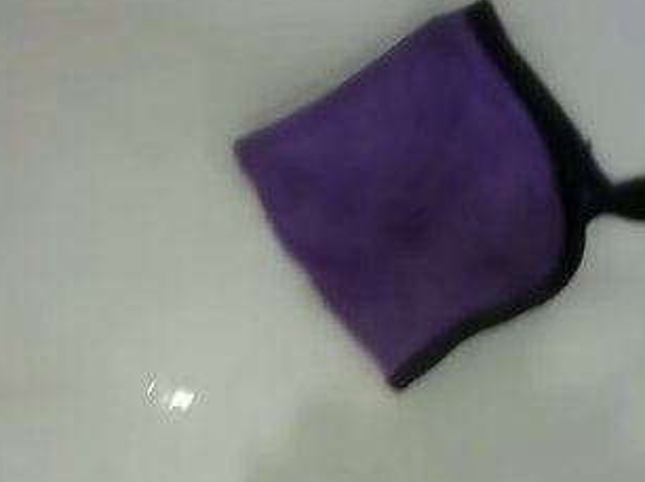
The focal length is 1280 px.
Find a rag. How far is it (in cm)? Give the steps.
Location: (416, 196)
Opposite edges: (388, 51), (546, 300)
Size in pixels = sqrt((546 - 388)**2 + (300 - 51)**2) = 295 px
Physical size ~ 11.4 cm
Depth = focal length * physical size / size in pixels = 1280 * 11.4 / 295 = 49.5 cm
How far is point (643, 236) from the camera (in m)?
0.504
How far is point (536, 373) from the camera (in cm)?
50.9
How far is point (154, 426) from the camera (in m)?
0.511
